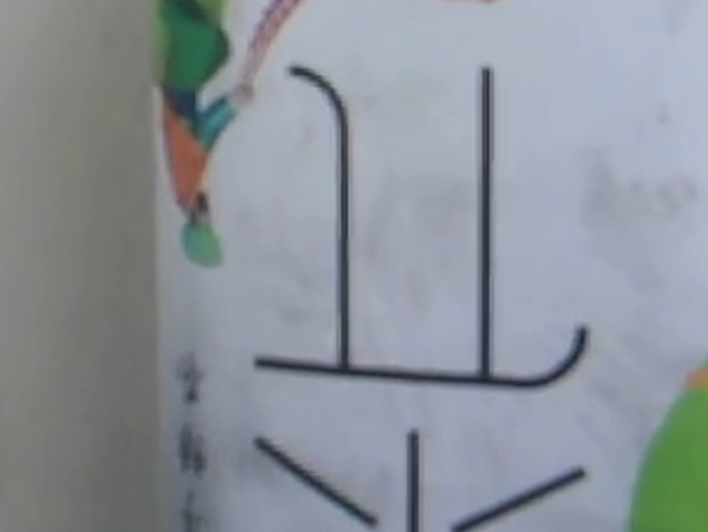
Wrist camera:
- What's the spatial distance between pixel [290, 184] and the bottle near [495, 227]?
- 1.7 cm
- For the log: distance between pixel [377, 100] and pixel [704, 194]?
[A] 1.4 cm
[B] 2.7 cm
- B
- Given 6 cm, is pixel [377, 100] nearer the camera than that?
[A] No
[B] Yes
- A
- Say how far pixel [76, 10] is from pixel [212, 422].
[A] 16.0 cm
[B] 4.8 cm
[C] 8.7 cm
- C
